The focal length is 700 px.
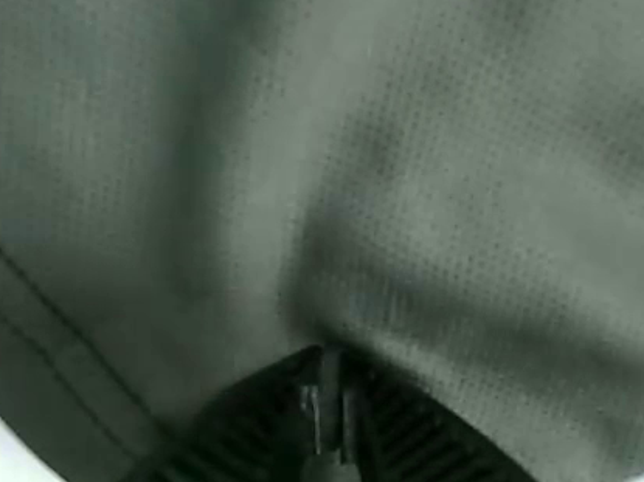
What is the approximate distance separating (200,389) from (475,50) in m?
0.077

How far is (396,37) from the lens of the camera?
4.36 inches

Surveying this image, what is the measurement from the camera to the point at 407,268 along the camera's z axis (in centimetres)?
11.8

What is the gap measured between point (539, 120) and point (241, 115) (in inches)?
1.90

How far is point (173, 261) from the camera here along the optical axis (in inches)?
4.86

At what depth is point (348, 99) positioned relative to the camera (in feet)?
0.373

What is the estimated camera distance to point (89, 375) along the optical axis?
13.0 cm

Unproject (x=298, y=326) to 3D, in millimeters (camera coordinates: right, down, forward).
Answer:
(-4, 15, 126)

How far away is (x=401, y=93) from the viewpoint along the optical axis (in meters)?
0.113

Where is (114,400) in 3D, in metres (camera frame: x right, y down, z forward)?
(-0.038, 0.029, 0.131)

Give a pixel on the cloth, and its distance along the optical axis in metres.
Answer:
(390, 206), 0.116 metres

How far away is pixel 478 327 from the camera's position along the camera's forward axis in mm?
122

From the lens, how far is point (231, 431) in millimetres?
102

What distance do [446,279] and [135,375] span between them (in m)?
0.060

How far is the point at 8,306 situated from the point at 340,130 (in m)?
0.066
